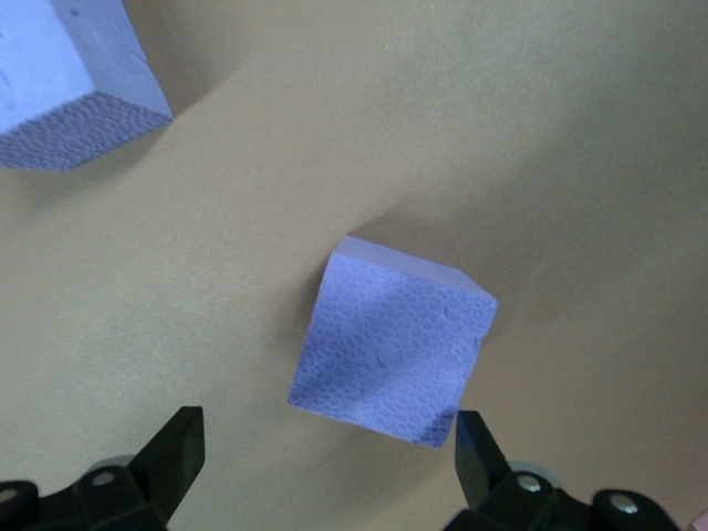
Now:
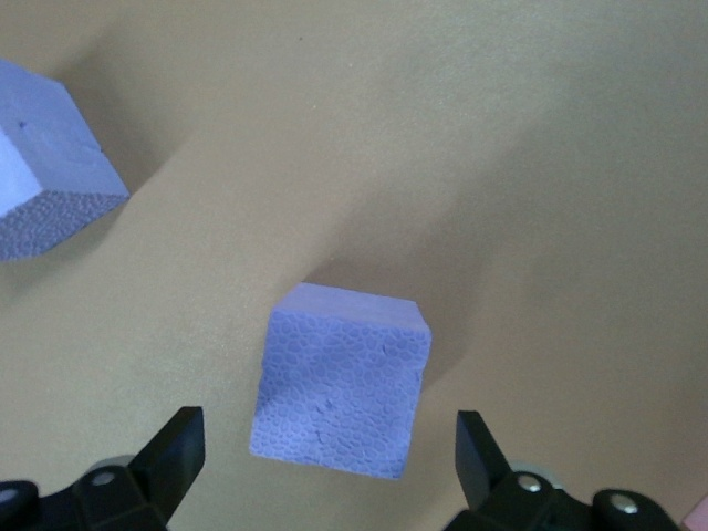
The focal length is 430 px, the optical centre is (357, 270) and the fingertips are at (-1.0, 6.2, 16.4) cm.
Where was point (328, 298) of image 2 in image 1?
[379, 253]
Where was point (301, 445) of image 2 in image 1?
[342, 402]
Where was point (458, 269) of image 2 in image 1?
[511, 242]
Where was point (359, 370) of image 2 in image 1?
[416, 331]
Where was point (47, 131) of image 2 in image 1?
[98, 28]
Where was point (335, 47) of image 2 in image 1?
out of view
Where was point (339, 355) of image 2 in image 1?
[397, 312]
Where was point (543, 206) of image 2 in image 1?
[608, 187]
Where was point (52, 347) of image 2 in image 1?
[70, 271]
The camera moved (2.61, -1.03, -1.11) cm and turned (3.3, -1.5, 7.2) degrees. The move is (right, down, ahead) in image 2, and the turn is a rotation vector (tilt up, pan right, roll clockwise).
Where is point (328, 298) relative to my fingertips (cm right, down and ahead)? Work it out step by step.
In image 1: (379, 253)
Lens distortion: small
Corrected for the turn = (379, 253) rotated by (-3.3, 1.5, -7.2) degrees = (390, 274)
Disparity in x = 390 - 328 = 62 px
Pixels from centre = 390 - 357 = 33 px
Depth = (focal length * move right - pixels from centre * move ahead) / disparity = (430 * 2.61 - 33 * (-1.11)) / 62 = (1122.3 - (-36.63)) / 62 = 1158.93 / 62 = 18.7 cm
Right of the camera = (x - centre x) * depth / focal length = (328 - 357) * 18.7 / 430 = -1.3 cm
Down from the camera = (y - centre y) * depth / focal length = (298 - 270) * 18.7 / 430 = 1.2 cm
Offset = (right, down, depth) - fingertips = (-1.3, 1.2, 18.7) - (-1.0, 6.2, 16.4) = (-0.3, -5.0, 2.3) cm
If I closed now, would that point be between the fingertips? no
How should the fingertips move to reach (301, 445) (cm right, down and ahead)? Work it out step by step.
In image 1: (342, 402)
Lens distortion: small
Corrected for the turn = (342, 402) rotated by (-3.3, 1.5, -7.2) degrees = (372, 430)
Disparity in x = 372 - 301 = 71 px
Pixels from centre = 372 - 357 = 15 px
Depth = (focal length * move right - pixels from centre * move ahead) / disparity = (430 * 2.61 - 15 * (-1.11)) / 71 = (1122.3 - (-16.65)) / 71 = 1138.95 / 71 = 16.0 cm
Right of the camera = (x - centre x) * depth / focal length = (301 - 357) * 16.0 / 430 = -2.1 cm
Down from the camera = (y - centre y) * depth / focal length = (445 - 270) * 16.0 / 430 = 6.5 cm
Offset = (right, down, depth) - fingertips = (-2.1, 6.5, 16.0) - (-1.0, 6.2, 16.4) = (-1.1, 0.3, -0.4) cm
If I closed now, would that point be between the fingertips? yes
